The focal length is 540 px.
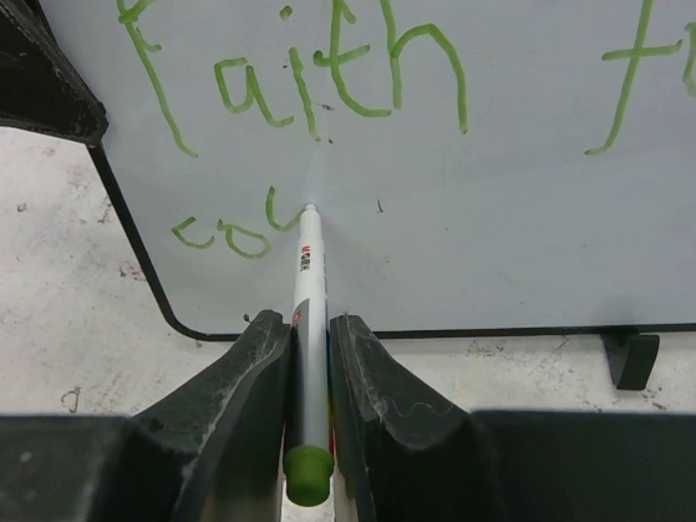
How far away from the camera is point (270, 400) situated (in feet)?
0.29

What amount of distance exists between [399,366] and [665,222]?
0.17 metres

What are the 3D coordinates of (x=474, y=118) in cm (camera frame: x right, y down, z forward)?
(4.4, -4.9, 19.0)

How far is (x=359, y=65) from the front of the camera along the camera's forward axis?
0.18 metres

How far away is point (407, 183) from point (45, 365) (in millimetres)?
224

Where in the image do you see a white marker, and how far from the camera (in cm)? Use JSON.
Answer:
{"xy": [308, 269], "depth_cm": 16.6}

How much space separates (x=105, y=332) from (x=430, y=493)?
292mm

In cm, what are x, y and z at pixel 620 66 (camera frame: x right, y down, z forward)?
(8.7, -6.2, 17.6)

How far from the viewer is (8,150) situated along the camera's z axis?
361 mm

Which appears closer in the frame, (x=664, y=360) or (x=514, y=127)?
(x=514, y=127)

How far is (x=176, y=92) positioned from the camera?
183mm

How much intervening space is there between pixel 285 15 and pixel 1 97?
0.307 feet

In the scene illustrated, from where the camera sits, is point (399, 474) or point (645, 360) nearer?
point (399, 474)

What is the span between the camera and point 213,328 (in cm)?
27.1

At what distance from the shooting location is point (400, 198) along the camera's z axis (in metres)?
0.21

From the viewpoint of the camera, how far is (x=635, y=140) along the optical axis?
7.62 inches

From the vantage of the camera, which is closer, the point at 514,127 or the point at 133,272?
the point at 514,127

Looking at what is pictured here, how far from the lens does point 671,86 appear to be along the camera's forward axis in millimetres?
180
